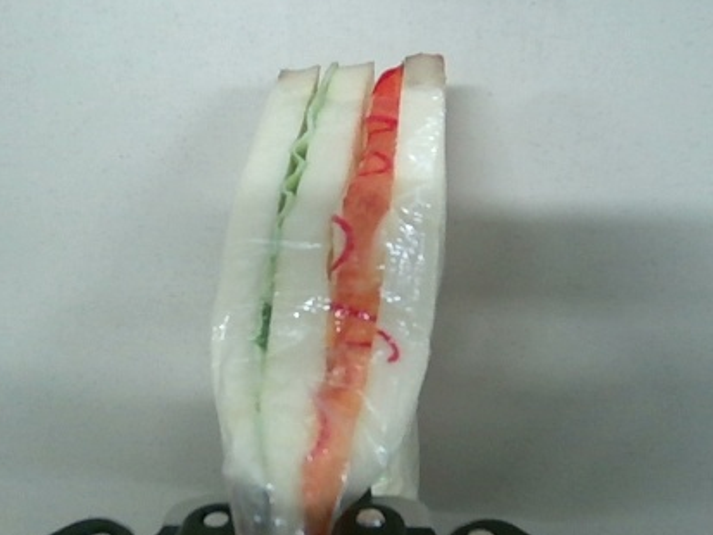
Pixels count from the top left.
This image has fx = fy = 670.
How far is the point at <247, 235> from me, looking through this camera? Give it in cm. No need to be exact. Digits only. 15
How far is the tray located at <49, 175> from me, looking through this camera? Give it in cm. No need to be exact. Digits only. 23
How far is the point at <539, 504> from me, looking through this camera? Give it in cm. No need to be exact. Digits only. 25
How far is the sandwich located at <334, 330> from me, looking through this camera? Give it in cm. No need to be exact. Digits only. 14
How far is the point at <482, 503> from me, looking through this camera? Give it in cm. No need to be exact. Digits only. 25
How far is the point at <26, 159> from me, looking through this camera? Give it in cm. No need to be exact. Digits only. 23
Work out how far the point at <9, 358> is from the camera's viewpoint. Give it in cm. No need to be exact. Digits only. 25
